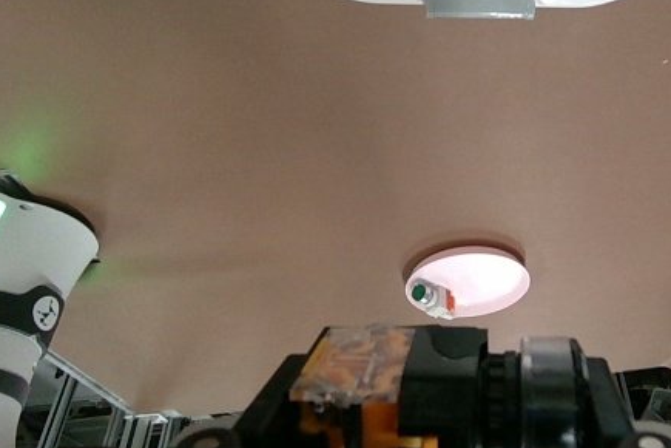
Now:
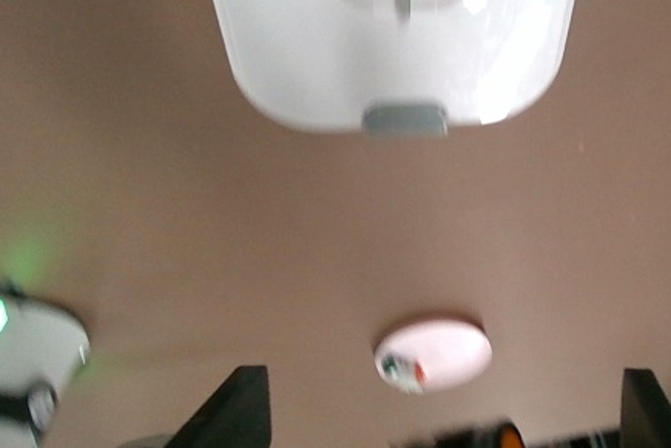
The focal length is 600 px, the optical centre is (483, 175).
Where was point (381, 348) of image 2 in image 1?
[413, 273]
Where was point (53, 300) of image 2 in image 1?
[58, 199]
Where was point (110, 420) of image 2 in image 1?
[125, 326]
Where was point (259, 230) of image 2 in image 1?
[286, 136]
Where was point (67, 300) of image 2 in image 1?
[72, 199]
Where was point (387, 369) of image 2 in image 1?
[417, 295]
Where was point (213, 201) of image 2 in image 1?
[233, 98]
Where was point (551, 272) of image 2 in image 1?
[607, 205]
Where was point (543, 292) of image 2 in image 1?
[595, 226]
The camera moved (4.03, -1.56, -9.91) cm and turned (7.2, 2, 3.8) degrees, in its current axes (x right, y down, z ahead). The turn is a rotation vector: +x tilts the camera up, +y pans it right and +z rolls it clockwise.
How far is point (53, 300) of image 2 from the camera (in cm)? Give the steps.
Match in image 1: (58, 199)
Lens distortion: small
With the camera's turn undone = (58, 199) rotated by (-7.2, -2, -3.8) degrees = (24, 307)
Disparity in x = 24 - 53 = -29 px
Pixels from centre = 24 - 483 = -459 px
Depth = (focal length * move right - pixels from centre * move ahead) / disparity = (600 * 4.03 - (-459) * (-9.91)) / (-29) = (2418 - 4548.69) / (-29) = -2130.69 / (-29) = 73.5 cm
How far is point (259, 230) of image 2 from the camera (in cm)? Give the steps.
Match in image 1: (286, 136)
Lens distortion: small
With the camera's turn undone = (286, 136) rotated by (-7.2, -2, -3.8) degrees = (263, 225)
Disparity in y = 225 - 230 = -5 px, too small to triangulate
Depth: about 71.4 cm
